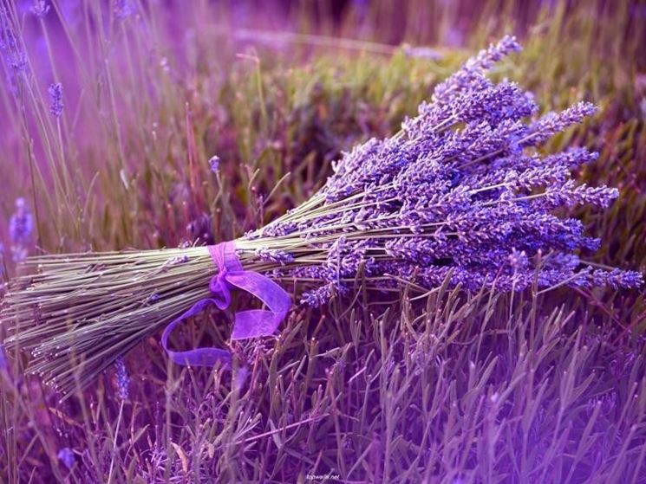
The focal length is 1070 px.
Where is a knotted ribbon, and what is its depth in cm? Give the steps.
Location: (222, 300)
Edges: (182, 363), (260, 274)
Span in the image = sqrt((260 - 182)**2 + (363 - 274)**2) = 118 px
Physical span ~ 7.5 cm
Depth = focal length * physical span / span in the image = 1070 * 7.5 / 118 = 68.0 cm
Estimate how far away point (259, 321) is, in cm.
68.0
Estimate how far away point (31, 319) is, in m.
0.693
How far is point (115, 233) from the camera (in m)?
0.828
